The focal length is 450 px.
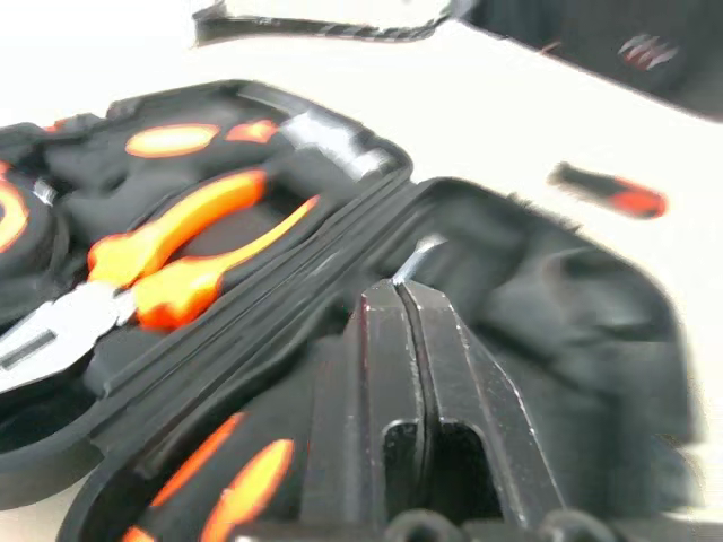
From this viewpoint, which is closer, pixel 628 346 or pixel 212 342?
pixel 212 342

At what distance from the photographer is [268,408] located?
12.6 cm

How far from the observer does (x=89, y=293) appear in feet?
0.46

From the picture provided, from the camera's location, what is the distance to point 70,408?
0.399ft

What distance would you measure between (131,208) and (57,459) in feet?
0.33

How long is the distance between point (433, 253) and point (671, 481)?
121mm

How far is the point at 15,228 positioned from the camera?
0.15 m

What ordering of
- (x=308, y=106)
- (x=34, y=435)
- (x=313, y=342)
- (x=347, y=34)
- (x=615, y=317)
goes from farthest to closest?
1. (x=347, y=34)
2. (x=308, y=106)
3. (x=615, y=317)
4. (x=313, y=342)
5. (x=34, y=435)

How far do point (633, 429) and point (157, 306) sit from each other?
169 millimetres

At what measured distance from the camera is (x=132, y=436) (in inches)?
4.29

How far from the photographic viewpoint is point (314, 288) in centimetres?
16.3

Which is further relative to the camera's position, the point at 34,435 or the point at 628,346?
the point at 628,346

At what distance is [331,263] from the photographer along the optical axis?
176 mm

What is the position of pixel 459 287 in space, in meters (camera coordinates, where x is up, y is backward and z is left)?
(-0.006, -0.199, -0.043)

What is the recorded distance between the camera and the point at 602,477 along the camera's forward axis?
0.15 meters

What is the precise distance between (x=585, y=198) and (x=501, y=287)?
15.8 cm

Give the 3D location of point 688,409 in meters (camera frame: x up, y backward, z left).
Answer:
(-0.051, -0.165, -0.122)

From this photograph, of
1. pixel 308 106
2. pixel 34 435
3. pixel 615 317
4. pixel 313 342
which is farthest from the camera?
pixel 308 106

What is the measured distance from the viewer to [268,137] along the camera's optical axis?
24.1cm

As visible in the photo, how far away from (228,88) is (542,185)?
0.704 ft

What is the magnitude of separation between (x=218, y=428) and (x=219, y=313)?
0.04 meters

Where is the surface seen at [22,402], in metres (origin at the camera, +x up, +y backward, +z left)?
(-0.034, -0.116, 0.090)

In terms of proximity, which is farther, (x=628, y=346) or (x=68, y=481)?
(x=628, y=346)
